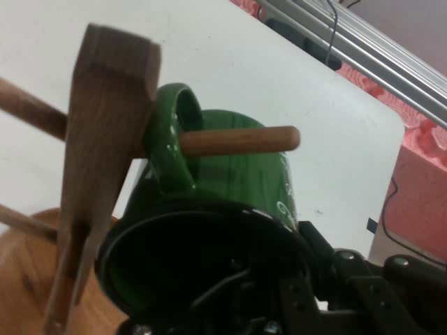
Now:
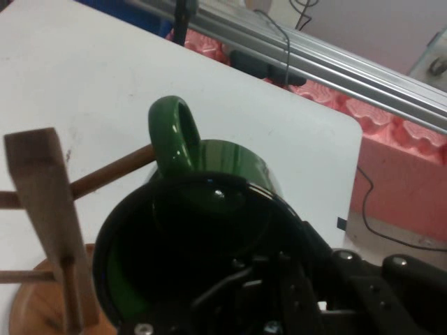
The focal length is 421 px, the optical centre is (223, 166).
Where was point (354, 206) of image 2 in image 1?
hidden
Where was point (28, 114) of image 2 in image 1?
[44, 40]
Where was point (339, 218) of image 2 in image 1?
[370, 220]
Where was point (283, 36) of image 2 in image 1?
[331, 12]
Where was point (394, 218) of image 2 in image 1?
[397, 226]
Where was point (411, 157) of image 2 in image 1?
[431, 166]
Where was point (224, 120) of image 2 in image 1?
[260, 89]
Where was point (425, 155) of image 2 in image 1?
[446, 168]
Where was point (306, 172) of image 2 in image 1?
[341, 162]
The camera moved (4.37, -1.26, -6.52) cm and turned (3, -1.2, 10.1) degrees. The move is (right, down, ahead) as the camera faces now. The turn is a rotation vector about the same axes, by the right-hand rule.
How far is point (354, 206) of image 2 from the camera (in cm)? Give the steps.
Same point in image 1: hidden, so can't triangulate
Estimated depth: about 130.8 cm
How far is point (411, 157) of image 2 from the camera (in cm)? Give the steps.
Same point in image 1: (431, 166)
Lens distortion: small
With the camera's turn undone = (431, 166) rotated by (-3, 1.2, -10.1) degrees = (441, 150)
Parallax in x = 441 - 411 = 30 px
Pixels from centre = 441 - 223 = 218 px
Depth = (focal length * move right - pixels from centre * move ahead) / parallax = (421 * 4.37 - 218 * (-6.52)) / 30 = (1839.77 - (-1421.36)) / 30 = 3261.13 / 30 = 108.7 cm
